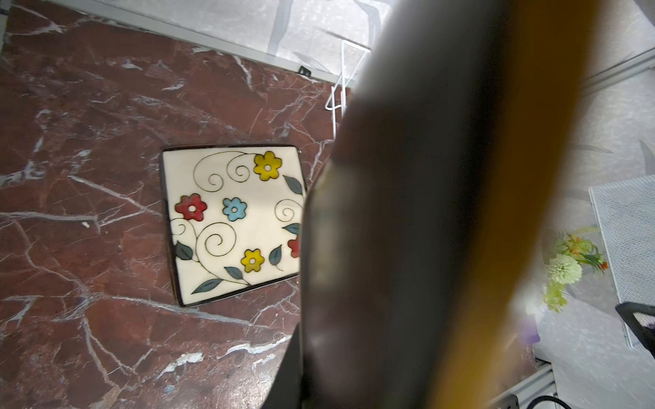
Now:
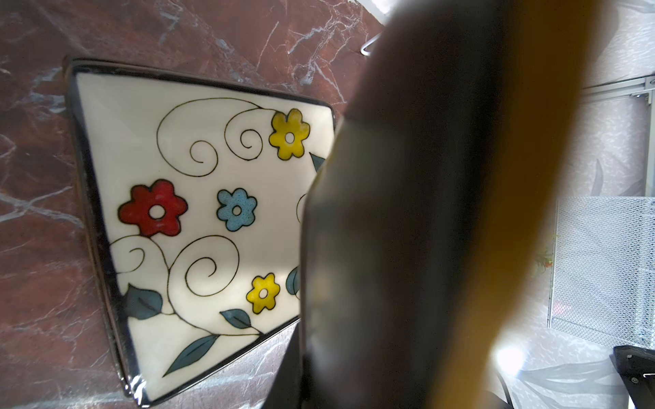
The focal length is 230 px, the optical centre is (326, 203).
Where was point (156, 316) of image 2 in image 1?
[189, 260]
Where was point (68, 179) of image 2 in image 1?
[159, 197]
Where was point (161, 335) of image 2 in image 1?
[191, 271]
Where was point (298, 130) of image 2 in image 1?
[273, 162]
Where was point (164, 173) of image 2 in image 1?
[196, 190]
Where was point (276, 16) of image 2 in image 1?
[260, 106]
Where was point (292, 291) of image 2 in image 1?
[273, 262]
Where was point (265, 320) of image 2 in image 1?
[253, 277]
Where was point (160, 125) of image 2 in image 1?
[195, 169]
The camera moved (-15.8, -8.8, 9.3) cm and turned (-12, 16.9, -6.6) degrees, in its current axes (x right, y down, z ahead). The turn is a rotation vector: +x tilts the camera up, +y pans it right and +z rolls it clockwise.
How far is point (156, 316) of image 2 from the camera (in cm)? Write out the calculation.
Match in image 1: (189, 260)
Lens distortion: small, but non-square pixels can throw off triangulation
Depth ~ 16.0 cm
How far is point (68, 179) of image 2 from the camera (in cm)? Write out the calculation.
Match in image 1: (159, 197)
Lens distortion: small
Corrected for the turn = (159, 197) rotated by (12, -16.9, 6.6) degrees = (15, 104)
Disparity in y = 104 - 179 = -75 px
Pixels from centre = 104 - 203 = -99 px
Depth = (focal length * move down - pixels from centre * move ahead) / disparity = (230 * (-8.8) - (-99) * 9.3) / (-75) = (-2024 - (-920.7)) / (-75) = -1103.3 / (-75) = 14.7 cm
